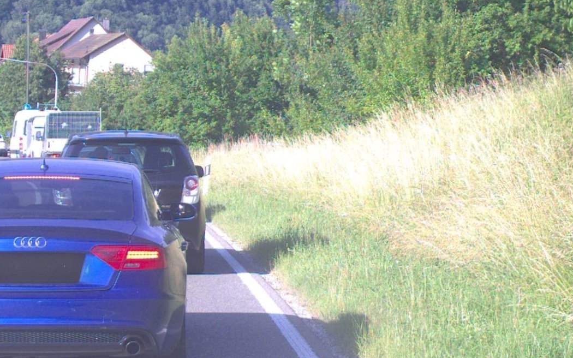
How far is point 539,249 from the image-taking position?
14931 mm

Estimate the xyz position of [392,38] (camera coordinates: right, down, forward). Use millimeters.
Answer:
(2572, -3410, 45629)

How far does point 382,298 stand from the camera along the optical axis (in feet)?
52.7

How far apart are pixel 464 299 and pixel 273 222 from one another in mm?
14515

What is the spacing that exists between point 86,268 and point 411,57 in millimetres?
35375

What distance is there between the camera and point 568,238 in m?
15.4

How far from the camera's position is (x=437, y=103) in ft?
144

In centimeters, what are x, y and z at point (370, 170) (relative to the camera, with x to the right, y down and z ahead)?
(138, -14, 3097)

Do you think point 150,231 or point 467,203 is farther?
point 467,203

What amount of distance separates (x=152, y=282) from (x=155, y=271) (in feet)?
0.41

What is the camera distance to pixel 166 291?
1076 centimetres

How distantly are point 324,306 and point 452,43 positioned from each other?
2827cm

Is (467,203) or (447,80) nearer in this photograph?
(467,203)

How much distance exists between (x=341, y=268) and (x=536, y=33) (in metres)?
33.1

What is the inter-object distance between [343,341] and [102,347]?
160 inches

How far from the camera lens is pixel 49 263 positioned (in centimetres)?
1067

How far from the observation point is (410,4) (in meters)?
50.5

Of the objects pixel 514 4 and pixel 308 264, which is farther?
pixel 514 4

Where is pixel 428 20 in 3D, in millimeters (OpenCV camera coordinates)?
(3432, -3805, 45246)

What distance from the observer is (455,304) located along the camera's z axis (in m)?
14.0

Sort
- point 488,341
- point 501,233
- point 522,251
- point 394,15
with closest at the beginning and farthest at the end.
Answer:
point 488,341 < point 522,251 < point 501,233 < point 394,15

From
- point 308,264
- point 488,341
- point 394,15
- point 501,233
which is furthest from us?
point 394,15

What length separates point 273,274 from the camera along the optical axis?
69.7 feet
